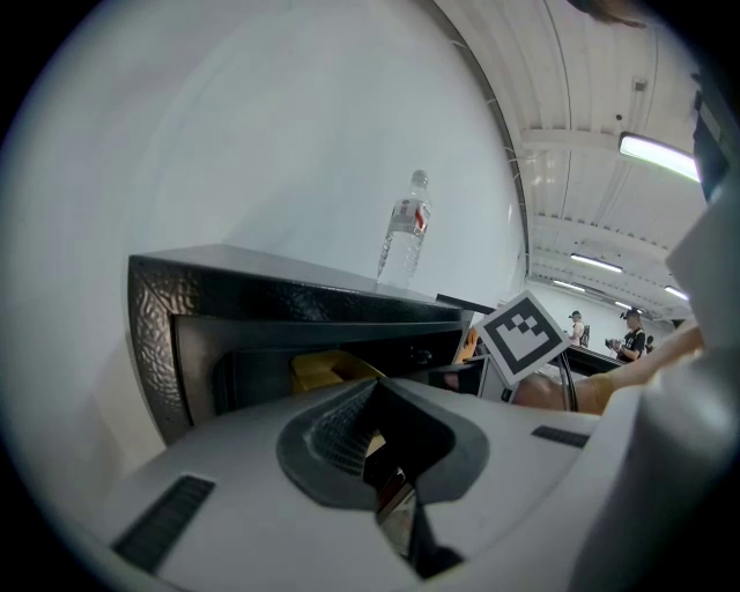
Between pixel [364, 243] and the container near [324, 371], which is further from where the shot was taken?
pixel [364, 243]
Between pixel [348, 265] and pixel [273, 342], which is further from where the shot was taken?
pixel [348, 265]
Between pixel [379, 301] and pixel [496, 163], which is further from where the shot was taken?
pixel [496, 163]
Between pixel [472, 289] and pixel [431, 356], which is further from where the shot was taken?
pixel [472, 289]
